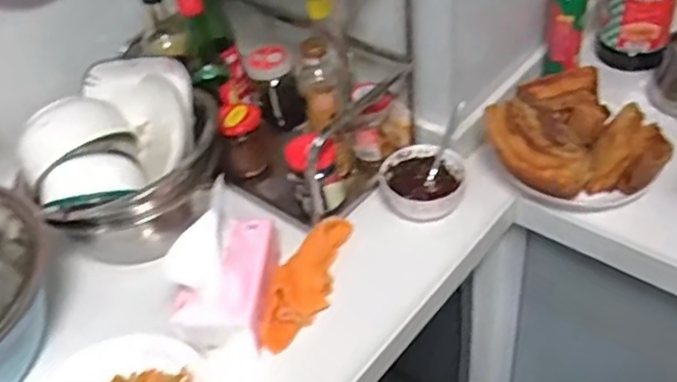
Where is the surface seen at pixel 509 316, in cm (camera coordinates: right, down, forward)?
(27.1, 19.9, 109.0)

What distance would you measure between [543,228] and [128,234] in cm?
54.7

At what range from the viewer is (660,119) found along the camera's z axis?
1.01 meters

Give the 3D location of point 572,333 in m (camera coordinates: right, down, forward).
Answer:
(0.352, 0.215, 1.036)

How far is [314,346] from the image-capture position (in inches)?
41.17

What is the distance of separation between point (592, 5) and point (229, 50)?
2.019 feet

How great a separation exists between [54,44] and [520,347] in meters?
0.86

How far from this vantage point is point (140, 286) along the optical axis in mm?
952

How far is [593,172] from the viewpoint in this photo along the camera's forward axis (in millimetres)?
882

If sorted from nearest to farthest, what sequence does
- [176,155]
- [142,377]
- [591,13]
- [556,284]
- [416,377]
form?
[142,377]
[176,155]
[556,284]
[591,13]
[416,377]

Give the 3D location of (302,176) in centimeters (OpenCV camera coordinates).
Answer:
(-4.7, -1.9, 88.3)

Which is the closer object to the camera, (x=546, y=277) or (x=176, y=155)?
(x=176, y=155)

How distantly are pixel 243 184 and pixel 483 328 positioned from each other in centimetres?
46.5

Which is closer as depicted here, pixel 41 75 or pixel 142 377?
pixel 142 377

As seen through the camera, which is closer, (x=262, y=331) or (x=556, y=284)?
(x=262, y=331)

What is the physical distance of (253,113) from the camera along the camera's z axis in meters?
0.98

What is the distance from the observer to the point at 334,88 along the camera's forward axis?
908 mm

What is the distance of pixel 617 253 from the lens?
86.2 cm

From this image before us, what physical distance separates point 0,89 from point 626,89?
3.107 ft

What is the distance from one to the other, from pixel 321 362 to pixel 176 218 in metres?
0.33

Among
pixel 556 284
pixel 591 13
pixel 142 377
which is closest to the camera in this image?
pixel 142 377

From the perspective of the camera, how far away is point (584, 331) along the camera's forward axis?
102.3 centimetres

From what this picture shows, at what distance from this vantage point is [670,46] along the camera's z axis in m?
1.02
